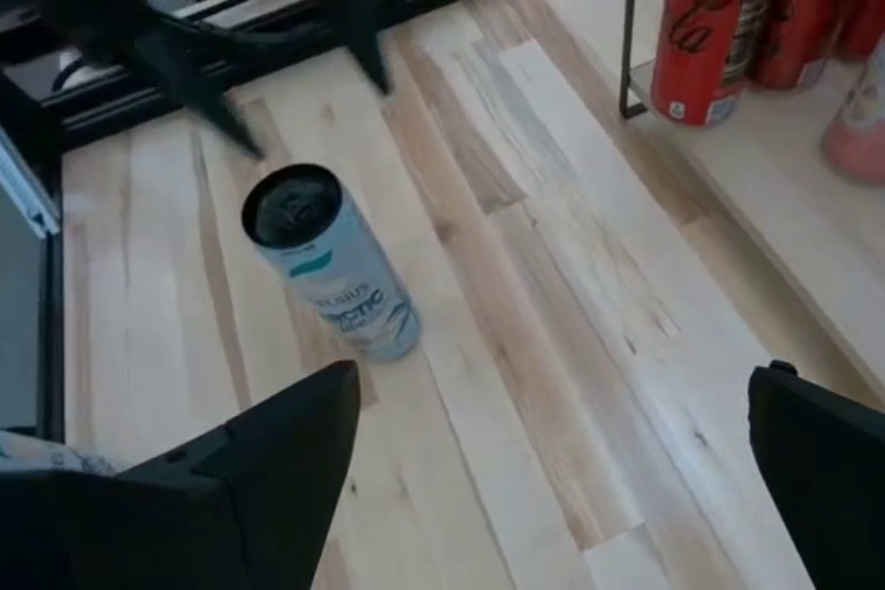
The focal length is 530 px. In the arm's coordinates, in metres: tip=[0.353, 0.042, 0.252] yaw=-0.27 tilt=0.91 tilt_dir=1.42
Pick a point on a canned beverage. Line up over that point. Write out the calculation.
Canned beverage: pixel (307, 228)
Where the gripper would land: (591, 538)
Offset right in the picture ≈ -0.136 m
Offset up in the picture ≈ 0.136 m
Picture right, in the arm's axes = (cos(yaw), sin(yaw)) = (cos(-0.27), sin(-0.27)) = (0.964, -0.267)
Picture up, in the arm's axes = (-sin(yaw), cos(yaw)) = (0.267, 0.964)
Move = offset right · picture right + offset up · picture up = -0.136 · (0.964, -0.267) + 0.136 · (0.267, 0.964) = (-0.095, 0.167) m
Goal = tip + move = (0.353, 0.042) + (-0.095, 0.167) = (0.258, 0.209) m
Length of the move = √((-0.095)² + 0.167²) = 0.192 m
Lined up to begin with (within 0.02 m)? 0.192 ≥ 0.02, so no
